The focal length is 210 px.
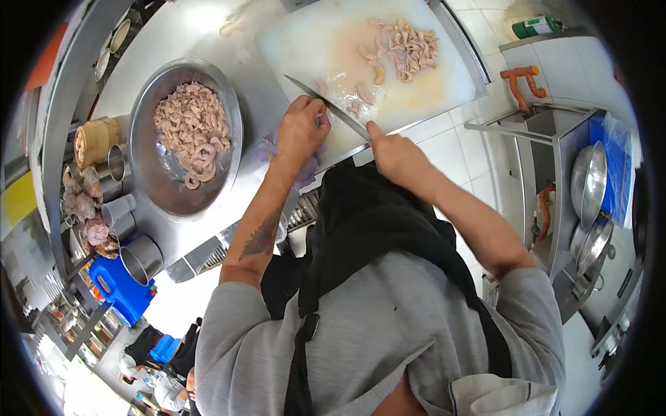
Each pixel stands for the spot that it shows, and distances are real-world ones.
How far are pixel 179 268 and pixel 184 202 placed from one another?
3.653ft

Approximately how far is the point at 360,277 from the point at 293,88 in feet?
1.228

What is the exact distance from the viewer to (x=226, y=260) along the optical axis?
36.0 cm

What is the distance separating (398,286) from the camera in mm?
226

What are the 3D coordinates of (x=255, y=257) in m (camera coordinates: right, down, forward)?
(-0.124, 0.072, 0.367)

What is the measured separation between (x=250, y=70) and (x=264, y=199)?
1.010 ft

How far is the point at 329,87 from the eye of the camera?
1.216ft

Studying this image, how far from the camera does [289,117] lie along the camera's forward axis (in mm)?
329

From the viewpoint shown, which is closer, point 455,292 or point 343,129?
point 455,292

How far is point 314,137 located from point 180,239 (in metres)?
0.581

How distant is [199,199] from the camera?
1.636 ft

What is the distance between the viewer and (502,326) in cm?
14.7

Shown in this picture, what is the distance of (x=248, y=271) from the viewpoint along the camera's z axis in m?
0.361

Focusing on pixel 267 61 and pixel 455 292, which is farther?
pixel 267 61

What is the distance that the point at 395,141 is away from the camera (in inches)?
12.67

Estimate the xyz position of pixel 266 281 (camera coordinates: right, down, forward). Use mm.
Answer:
(-474, 533, 1653)

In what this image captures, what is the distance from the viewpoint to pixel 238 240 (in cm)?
36.7

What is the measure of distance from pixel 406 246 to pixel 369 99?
292 millimetres

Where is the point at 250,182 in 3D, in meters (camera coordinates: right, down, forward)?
(-0.179, -0.084, 0.493)

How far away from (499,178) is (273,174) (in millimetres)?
1767
